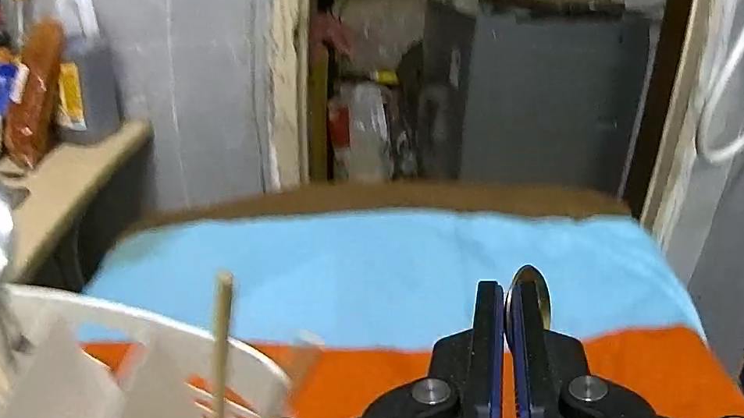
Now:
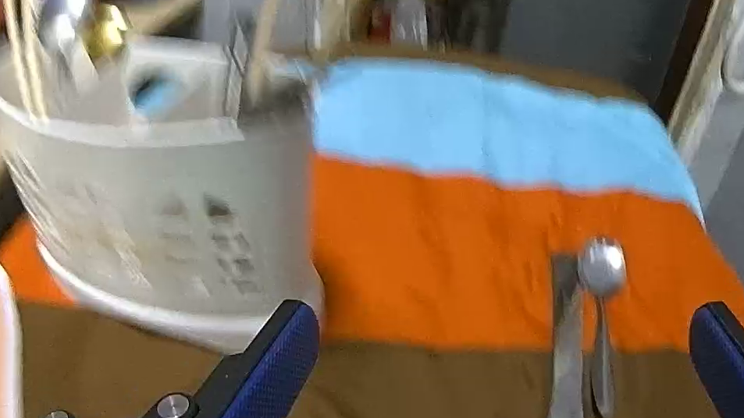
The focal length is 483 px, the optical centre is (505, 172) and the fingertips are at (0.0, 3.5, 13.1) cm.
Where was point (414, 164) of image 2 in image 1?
[390, 341]
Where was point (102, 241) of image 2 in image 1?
out of view
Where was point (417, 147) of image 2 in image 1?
[392, 318]
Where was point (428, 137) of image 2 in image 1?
[403, 304]
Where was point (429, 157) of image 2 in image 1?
[407, 328]
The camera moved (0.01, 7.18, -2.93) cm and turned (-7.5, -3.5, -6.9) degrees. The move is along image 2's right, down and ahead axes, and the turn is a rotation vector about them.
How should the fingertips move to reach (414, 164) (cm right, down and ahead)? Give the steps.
Match in image 1: (390, 341)
Lens distortion: too large to triangulate
Estimated depth ≈ 35.7 cm
Right of the camera = (x - centre x) · depth / focal length = (414 - 505) · 35.7 / 483 = -6.7 cm
Down from the camera = (y - centre y) · depth / focal length = (164 - 172) · 35.7 / 483 = -0.6 cm
Offset = (right, down, depth) - fingertips = (-6.7, -0.6, 35.7) - (0.0, 3.5, 13.1) = (-6.7, -4.1, 22.6) cm
Between the fingers? no
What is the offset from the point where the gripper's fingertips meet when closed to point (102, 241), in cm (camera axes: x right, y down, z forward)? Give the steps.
Match in image 1: out of view, so can't triangulate
Estimated depth ≈ 15.4 cm
Right of the camera ≈ -17.6 cm
Down from the camera ≈ 3.0 cm
Offset = (right, down, depth) - fingertips = (-17.6, 3.0, 15.4) - (0.0, 3.5, 13.1) = (-17.6, -0.5, 2.3) cm
Between the fingers? no
